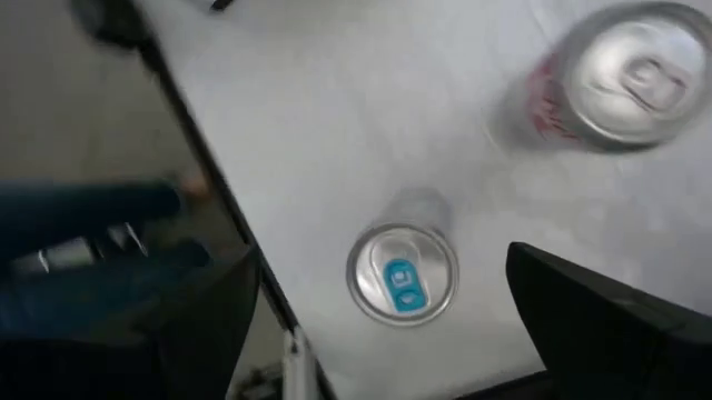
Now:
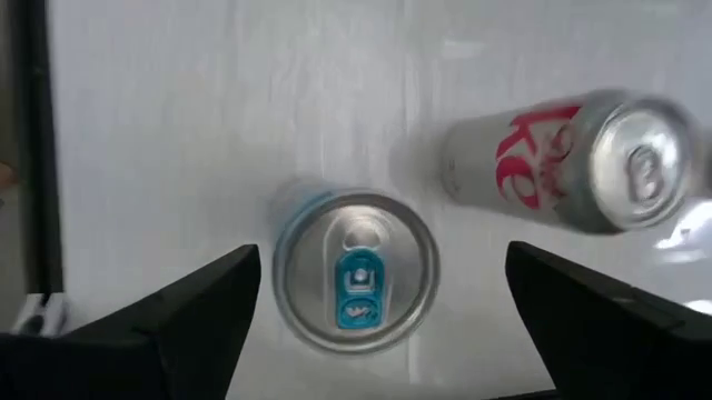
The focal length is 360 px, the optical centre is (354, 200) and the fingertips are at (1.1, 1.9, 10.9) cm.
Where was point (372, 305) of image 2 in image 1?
[415, 293]
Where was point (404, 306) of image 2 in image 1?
[441, 287]
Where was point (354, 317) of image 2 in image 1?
[407, 303]
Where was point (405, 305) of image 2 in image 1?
[442, 286]
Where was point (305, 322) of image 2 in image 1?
[381, 313]
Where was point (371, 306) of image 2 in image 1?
[414, 294]
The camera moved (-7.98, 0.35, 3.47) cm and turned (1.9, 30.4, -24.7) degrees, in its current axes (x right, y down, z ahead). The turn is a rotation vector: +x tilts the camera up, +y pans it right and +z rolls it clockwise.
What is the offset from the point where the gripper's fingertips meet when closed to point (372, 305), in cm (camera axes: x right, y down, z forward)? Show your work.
Match in image 1: (415, 293)
Lens distortion: small
Corrected for the turn = (415, 293) rotated by (-1.9, -30.4, 24.7) degrees = (169, 289)
Disparity in x = 169 - 372 = -203 px
Pixels from centre = 169 - 354 = -185 px
Depth = (focal length · move right - pixels from centre · move ahead) / disparity = (360 · (-7.98) - (-185) · 3.47) / (-203) = (-2872.8 - (-641.95)) / (-203) = -2230.85 / (-203) = 11.0 cm
Right of the camera = (x - centre x) · depth / focal length = (372 - 354) · 11.0 / 360 = 0.6 cm
Down from the camera = (y - centre y) · depth / focal length = (305 - 200) · 11.0 / 360 = 3.2 cm
From the fingertips = (right, down, depth) - fingertips = (0.6, 3.2, 11.0) - (1.1, 1.9, 10.9) = (-0.5, 1.3, 0.1) cm
Between the fingers? maybe
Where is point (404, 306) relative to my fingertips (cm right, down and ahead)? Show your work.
Match in image 1: (441, 287)
Lens distortion: small
Corrected for the turn = (441, 287) rotated by (-1.9, -30.4, 24.7) degrees = (200, 291)
Disparity in x = 200 - 404 = -204 px
Pixels from centre = 200 - 354 = -154 px
Depth = (focal length · move right - pixels from centre · move ahead) / disparity = (360 · (-7.98) - (-154) · 3.47) / (-204) = (-2872.8 - (-534.38)) / (-204) = -2338.42 / (-204) = 11.5 cm
Right of the camera = (x - centre x) · depth / focal length = (404 - 354) · 11.5 / 360 = 1.6 cm
Down from the camera = (y - centre y) · depth / focal length = (306 - 200) · 11.5 / 360 = 3.4 cm
From the fingertips = (right, down, depth) - fingertips = (1.6, 3.4, 11.5) - (1.1, 1.9, 10.9) = (0.5, 1.5, 0.6) cm
Between the fingers? maybe
